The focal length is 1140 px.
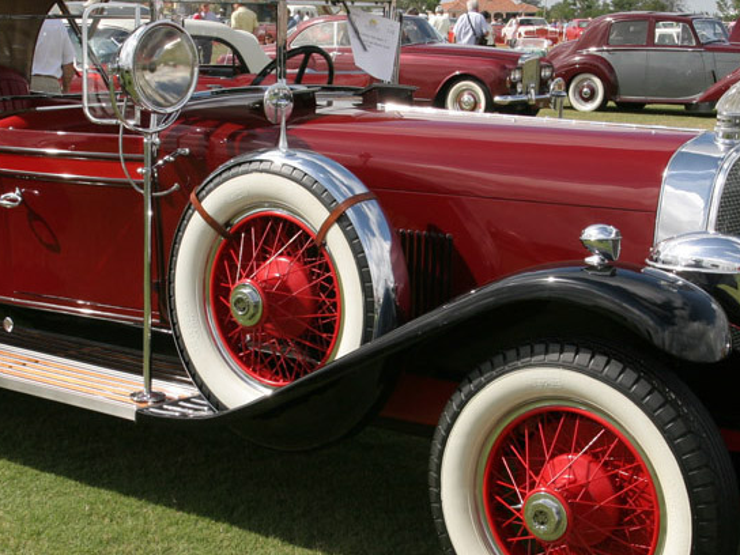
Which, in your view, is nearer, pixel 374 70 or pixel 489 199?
pixel 489 199

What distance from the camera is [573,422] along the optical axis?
9.60 feet

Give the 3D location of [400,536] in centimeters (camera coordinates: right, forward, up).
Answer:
(10, 361, -82)

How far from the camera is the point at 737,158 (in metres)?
3.22

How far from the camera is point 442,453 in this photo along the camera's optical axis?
299 cm

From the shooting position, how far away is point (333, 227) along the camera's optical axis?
10.6ft

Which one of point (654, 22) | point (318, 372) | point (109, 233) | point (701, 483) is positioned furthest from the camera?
point (654, 22)

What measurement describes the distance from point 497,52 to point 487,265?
12615mm

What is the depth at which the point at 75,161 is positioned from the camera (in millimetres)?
3854

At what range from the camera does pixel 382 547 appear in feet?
11.6

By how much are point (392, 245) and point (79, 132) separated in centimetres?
134

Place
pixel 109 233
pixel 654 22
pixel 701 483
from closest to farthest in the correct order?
1. pixel 701 483
2. pixel 109 233
3. pixel 654 22

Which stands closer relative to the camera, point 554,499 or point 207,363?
point 554,499

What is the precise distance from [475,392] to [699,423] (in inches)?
22.2

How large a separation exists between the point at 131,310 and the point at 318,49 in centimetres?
123

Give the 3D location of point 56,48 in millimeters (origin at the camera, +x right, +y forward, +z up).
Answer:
(-1181, 4296, 863)

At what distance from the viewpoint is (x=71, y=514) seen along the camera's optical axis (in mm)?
3727

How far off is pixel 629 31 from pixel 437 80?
432cm

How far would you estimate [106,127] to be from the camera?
405 cm

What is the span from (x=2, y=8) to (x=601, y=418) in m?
2.77

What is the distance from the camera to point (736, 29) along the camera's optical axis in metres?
18.1

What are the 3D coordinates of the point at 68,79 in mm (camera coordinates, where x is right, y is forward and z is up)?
(-1152, 4361, 757)

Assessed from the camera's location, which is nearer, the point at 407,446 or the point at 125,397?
the point at 125,397
